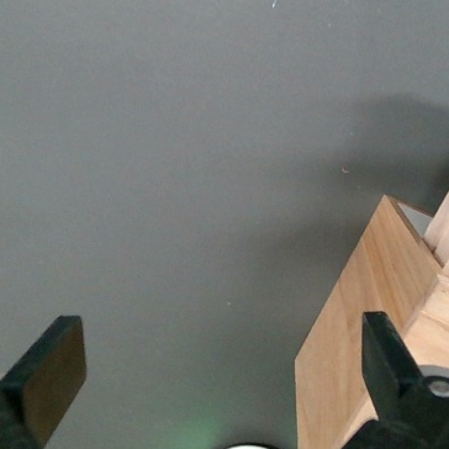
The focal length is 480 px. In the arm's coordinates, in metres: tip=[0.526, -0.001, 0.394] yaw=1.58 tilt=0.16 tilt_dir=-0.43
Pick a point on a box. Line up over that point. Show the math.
Box: pixel (347, 338)
Spot straight below the gripper: (271, 135)
Offset right in the image: about 0.080 m
Offset up in the image: about -0.194 m
Image right, in the arm's axes = (cos(yaw), sin(yaw)) = (cos(1.58), sin(1.58)) = (-0.009, 1.000)
Image up, in the arm's axes = (-sin(yaw), cos(yaw)) = (-1.000, -0.009)
Move = offset right * image right + offset up * image up = 0.080 * (-0.009, 1.000) + (-0.194) * (-1.000, -0.009) = (0.193, 0.082) m
New position = tip + move = (0.526, -0.001) + (0.193, 0.082) = (0.719, 0.081) m
Distance to move = sqrt(0.193^2 + 0.082^2) = 0.210 m
Lined up before the move (within 0.02 m)? 0.210 >= 0.02, so no
